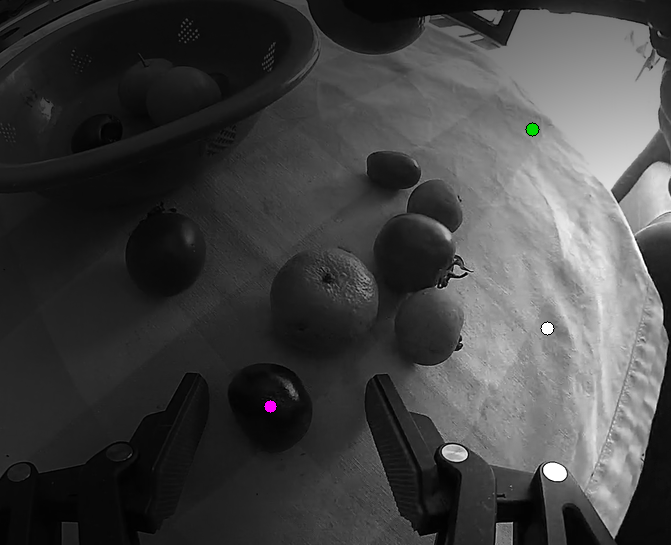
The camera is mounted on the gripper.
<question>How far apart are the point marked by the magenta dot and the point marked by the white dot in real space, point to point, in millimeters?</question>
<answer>139</answer>
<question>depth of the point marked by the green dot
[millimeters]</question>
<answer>247</answer>
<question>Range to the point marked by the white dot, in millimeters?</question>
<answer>156</answer>
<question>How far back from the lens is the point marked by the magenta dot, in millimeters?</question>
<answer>97</answer>
